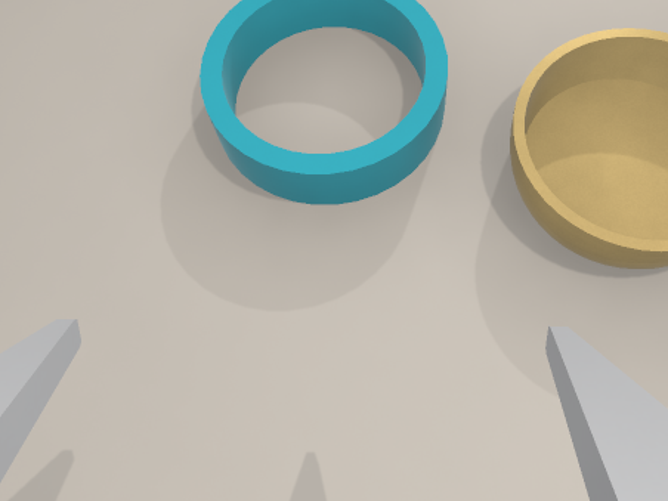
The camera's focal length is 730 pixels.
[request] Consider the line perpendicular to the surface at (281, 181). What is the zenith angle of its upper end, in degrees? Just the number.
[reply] 90
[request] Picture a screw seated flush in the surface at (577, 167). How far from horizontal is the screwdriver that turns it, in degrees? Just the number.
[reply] 90
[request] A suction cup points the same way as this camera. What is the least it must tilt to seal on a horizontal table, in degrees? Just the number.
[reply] 23
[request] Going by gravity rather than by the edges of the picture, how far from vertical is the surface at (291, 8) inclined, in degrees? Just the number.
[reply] 0
